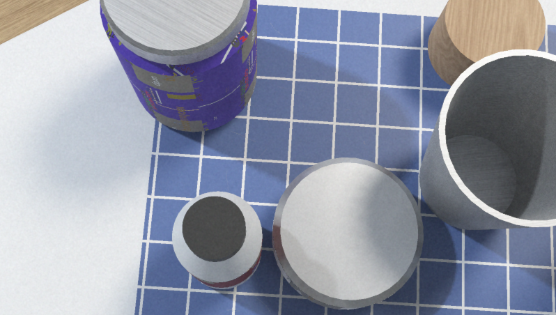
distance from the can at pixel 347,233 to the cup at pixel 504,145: 11.9 centimetres
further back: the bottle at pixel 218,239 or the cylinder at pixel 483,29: the cylinder
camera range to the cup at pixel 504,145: 44.5 centimetres
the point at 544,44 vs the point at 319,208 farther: the point at 544,44
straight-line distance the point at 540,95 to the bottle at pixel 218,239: 18.8 centimetres
